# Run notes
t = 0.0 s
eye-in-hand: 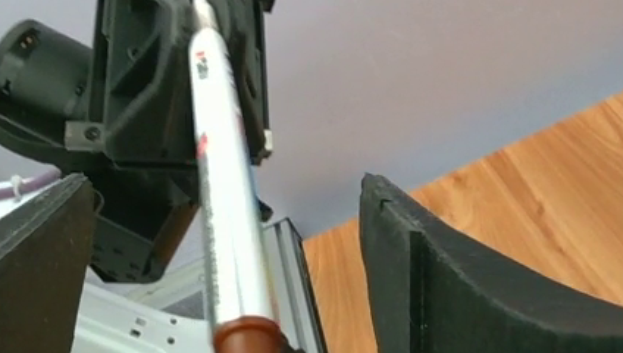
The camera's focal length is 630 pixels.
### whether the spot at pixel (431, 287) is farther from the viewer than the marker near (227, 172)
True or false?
false

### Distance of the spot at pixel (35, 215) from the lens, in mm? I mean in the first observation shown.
112 millimeters or so.

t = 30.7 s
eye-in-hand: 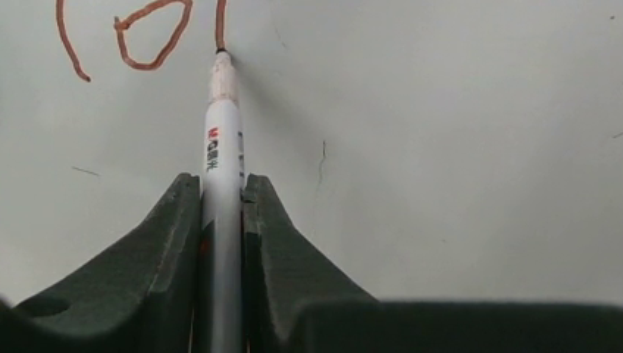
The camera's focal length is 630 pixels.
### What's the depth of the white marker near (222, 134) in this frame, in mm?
Around 154 millimeters.

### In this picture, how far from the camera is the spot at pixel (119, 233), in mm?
About 255 millimeters.

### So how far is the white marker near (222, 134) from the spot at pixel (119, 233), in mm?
Close to 120 millimeters.

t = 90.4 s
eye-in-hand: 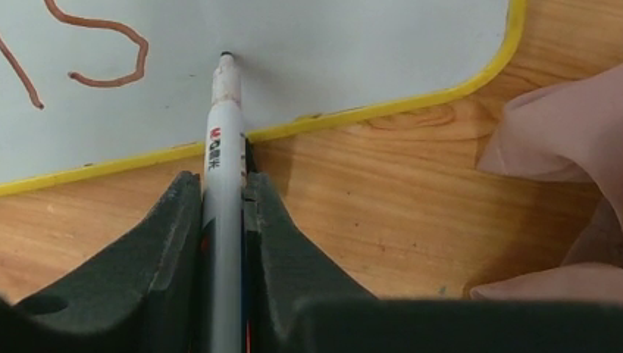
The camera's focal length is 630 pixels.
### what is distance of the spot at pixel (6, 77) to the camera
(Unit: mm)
Looks like 180 millimeters.

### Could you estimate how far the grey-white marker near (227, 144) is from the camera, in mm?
About 151 millimeters from the camera.

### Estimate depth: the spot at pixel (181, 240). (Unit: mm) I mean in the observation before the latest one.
Maybe 102 millimeters.

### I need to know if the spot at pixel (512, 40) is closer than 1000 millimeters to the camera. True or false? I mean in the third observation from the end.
true

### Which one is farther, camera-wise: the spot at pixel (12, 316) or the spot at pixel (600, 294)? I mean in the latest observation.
It would be the spot at pixel (600, 294).

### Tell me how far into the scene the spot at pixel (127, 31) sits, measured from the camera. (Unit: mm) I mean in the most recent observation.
It's roughly 176 millimeters from the lens.

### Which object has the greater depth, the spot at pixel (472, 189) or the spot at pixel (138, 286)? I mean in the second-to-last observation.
The spot at pixel (472, 189).

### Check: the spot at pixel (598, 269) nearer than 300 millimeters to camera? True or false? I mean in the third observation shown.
true

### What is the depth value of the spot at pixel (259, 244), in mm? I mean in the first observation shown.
Looks like 105 millimeters.

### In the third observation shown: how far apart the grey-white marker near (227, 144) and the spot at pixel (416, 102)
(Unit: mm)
~89 millimeters

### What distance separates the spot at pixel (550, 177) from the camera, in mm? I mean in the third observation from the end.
About 713 millimeters from the camera.

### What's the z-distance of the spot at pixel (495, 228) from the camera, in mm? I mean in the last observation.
It's roughly 243 millimeters from the lens.

